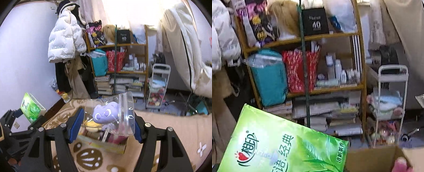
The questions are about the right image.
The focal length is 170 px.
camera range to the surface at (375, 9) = 103 centimetres
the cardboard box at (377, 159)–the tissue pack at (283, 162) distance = 33 centimetres
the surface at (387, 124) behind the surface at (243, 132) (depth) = 114 centimetres
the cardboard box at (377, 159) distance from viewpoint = 35 centimetres
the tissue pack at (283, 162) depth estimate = 8 centimetres
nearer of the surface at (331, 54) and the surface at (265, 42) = the surface at (265, 42)
